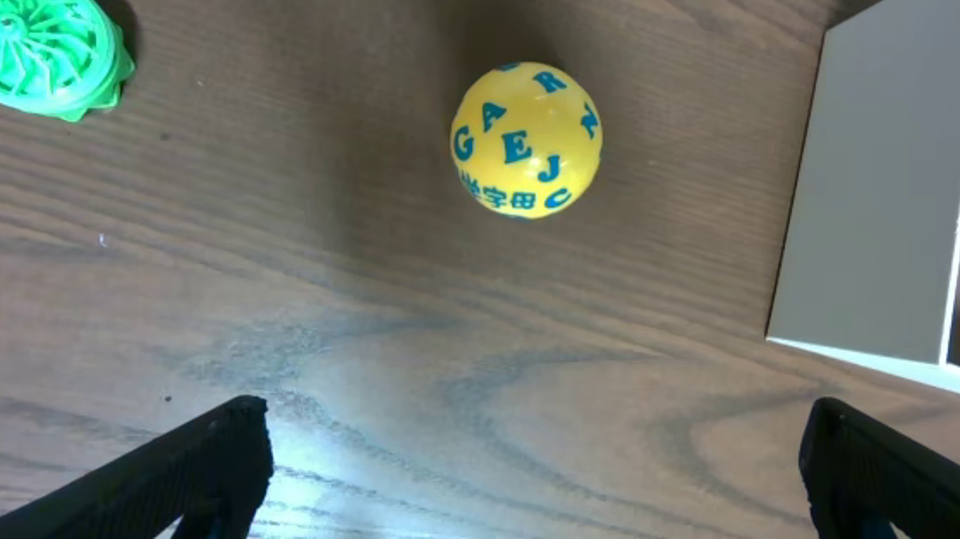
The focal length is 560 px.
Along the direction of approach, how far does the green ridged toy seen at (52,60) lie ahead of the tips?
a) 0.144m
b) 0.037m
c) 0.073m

a

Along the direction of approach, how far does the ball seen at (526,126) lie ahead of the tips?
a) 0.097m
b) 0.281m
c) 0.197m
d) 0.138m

d

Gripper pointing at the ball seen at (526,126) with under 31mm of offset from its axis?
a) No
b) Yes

b

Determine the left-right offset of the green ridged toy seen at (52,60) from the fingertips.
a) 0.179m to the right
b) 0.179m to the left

b

